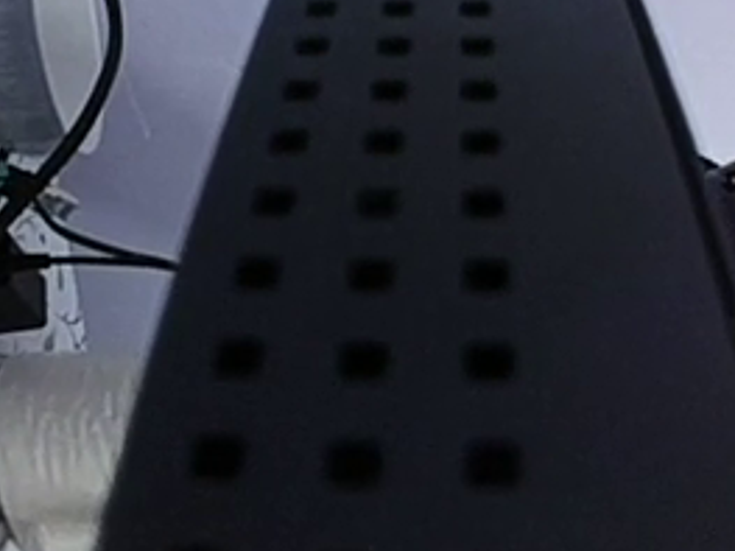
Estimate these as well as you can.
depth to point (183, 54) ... 646 mm
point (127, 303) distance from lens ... 640 mm
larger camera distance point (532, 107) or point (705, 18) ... point (705, 18)
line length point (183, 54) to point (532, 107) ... 614 mm
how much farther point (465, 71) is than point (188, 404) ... 22 mm
